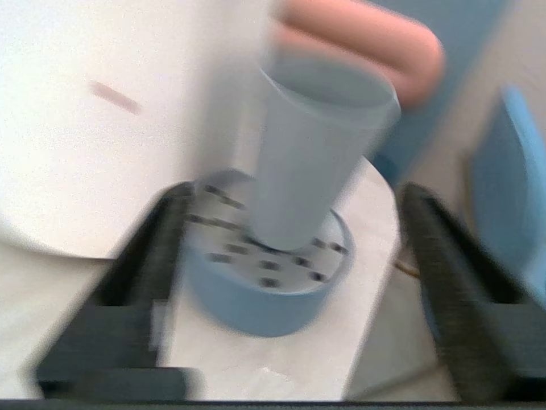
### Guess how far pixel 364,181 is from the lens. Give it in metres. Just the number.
0.472

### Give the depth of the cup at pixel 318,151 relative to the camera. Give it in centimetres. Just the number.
20.2

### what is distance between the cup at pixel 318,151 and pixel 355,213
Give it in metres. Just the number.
0.226

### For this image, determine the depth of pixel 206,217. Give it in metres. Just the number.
0.267

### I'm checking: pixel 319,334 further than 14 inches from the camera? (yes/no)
No

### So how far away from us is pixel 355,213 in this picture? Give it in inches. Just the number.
16.3

